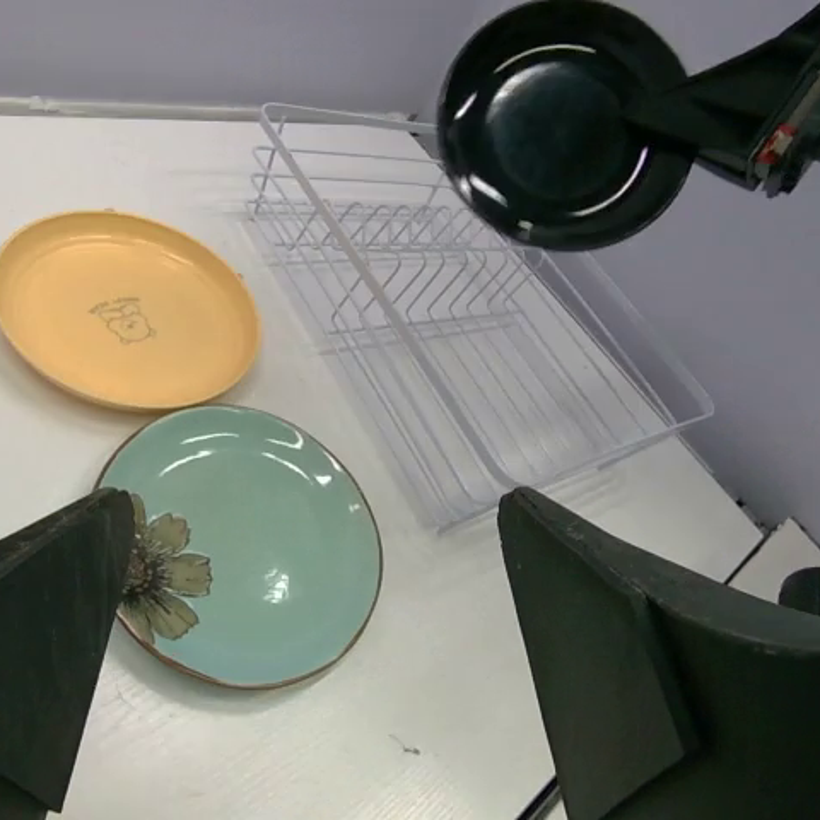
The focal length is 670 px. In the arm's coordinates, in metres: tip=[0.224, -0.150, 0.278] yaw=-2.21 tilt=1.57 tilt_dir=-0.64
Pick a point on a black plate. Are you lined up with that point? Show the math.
Black plate: pixel (544, 154)
Going straight down, the gripper lands at: (114, 759)
Offset right in the image ≈ 0.146 m
Offset up in the image ≈ 0.280 m
Image right, in the arm's axes = (cos(yaw), sin(yaw)) = (cos(-2.21), sin(-2.21)) = (-0.597, -0.803)
Image up, in the arm's axes = (-sin(yaw), cos(yaw)) = (0.803, -0.597)
Move = offset right × image right + offset up × image up = 0.146 × (-0.597, -0.803) + 0.280 × (0.803, -0.597) = (0.138, -0.284) m
Target = tip + move = (0.224, -0.150) + (0.138, -0.284) = (0.362, -0.434) m
Length of the move = √(0.138² + (-0.284)²) = 0.316 m
Lined up (within 0.02 m)? 0.316 ≥ 0.02, so no
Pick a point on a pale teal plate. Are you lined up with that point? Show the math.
Pale teal plate: pixel (255, 573)
Going straight down, the gripper lands at: (114, 759)
Offset right in the image ≈ 0.068 m
Offset up in the image ≈ 0.119 m
Image right, in the arm's axes = (cos(yaw), sin(yaw)) = (cos(-2.21), sin(-2.21)) = (-0.597, -0.803)
Image up, in the arm's axes = (-sin(yaw), cos(yaw)) = (0.803, -0.597)
Move = offset right × image right + offset up × image up = 0.068 × (-0.597, -0.803) + 0.119 × (0.803, -0.597) = (0.055, -0.126) m
Target = tip + move = (0.224, -0.150) + (0.055, -0.126) = (0.279, -0.276) m
Length of the move = √(0.055² + (-0.126)²) = 0.137 m
Lined up (within 0.02 m)? 0.137 ≥ 0.02, so no
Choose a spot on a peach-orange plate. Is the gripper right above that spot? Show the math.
Peach-orange plate: pixel (110, 299)
Going straight down, the gripper lands at: (114, 759)
Offset right in the image ≈ -0.069 m
Offset up in the image ≈ 0.319 m
Image right, in the arm's axes = (cos(yaw), sin(yaw)) = (cos(-2.21), sin(-2.21)) = (-0.597, -0.803)
Image up, in the arm's axes = (-sin(yaw), cos(yaw)) = (0.803, -0.597)
Move = offset right × image right + offset up × image up = -0.069 × (-0.597, -0.803) + 0.319 × (0.803, -0.597) = (0.297, -0.135) m
Target = tip + move = (0.224, -0.150) + (0.297, -0.135) = (0.521, -0.285) m
Length of the move = √(0.297² + (-0.135)²) = 0.326 m
Lined up (within 0.02 m)? 0.326 ≥ 0.02, so no
